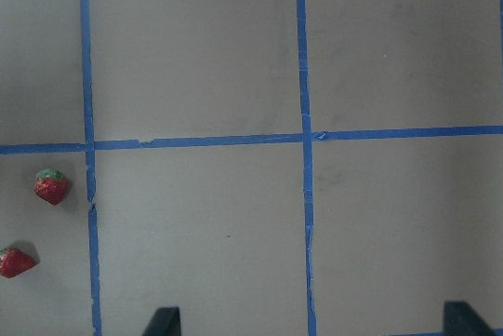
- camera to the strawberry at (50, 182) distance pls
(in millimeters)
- About 454 mm.
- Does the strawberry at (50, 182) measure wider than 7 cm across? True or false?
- False.
